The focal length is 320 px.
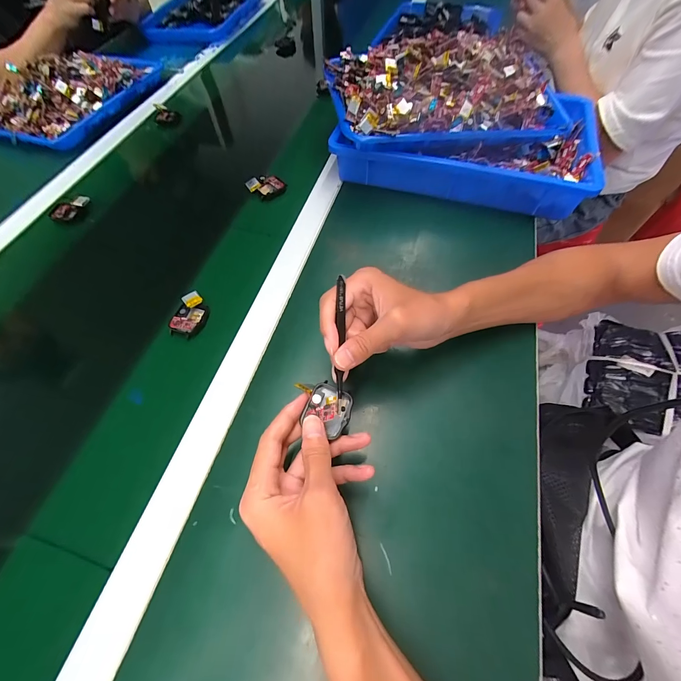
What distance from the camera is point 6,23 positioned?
73.5 cm

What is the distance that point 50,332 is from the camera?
2.866 ft

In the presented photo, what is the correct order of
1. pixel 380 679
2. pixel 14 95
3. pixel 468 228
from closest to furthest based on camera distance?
pixel 380 679
pixel 468 228
pixel 14 95

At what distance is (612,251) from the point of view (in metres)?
0.347

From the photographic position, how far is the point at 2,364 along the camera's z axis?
78.8 cm

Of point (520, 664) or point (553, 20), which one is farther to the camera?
point (553, 20)

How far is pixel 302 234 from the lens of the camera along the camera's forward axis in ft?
1.699

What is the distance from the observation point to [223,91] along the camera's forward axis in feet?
5.166

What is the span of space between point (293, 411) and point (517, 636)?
9.44 inches

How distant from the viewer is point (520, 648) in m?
0.234

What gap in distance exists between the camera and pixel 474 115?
0.430 m

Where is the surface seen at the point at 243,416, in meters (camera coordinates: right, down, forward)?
(-0.099, 0.078, 0.324)

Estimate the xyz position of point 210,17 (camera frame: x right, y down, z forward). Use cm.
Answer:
(-34.6, -86.2, 84.2)

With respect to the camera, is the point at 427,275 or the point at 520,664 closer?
the point at 520,664

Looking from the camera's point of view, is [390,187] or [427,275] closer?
[427,275]

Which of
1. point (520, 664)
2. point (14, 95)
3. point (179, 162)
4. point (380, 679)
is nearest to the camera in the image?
point (380, 679)

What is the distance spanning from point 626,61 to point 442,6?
475 mm

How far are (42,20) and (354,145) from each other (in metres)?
0.823

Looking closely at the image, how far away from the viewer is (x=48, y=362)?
853 millimetres

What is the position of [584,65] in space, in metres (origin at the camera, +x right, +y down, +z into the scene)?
(0.484, -0.546, 0.627)

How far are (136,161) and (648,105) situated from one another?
1294 millimetres

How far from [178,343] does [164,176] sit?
1049mm

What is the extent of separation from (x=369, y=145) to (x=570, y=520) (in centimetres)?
49.5
